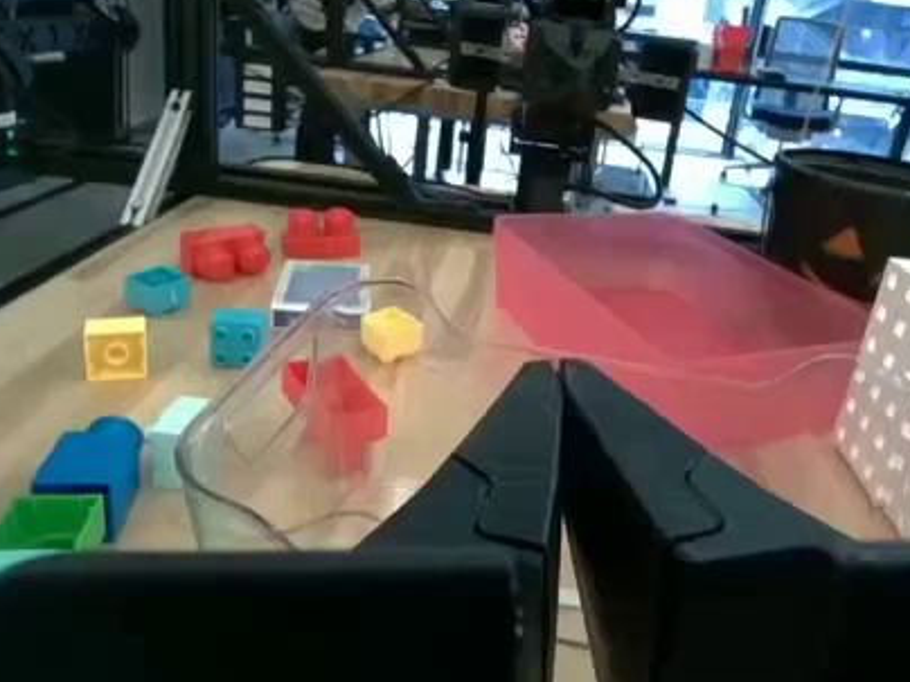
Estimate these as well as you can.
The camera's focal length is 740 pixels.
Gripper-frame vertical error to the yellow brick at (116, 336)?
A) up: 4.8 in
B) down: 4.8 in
B
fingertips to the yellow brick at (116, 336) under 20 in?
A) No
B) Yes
B
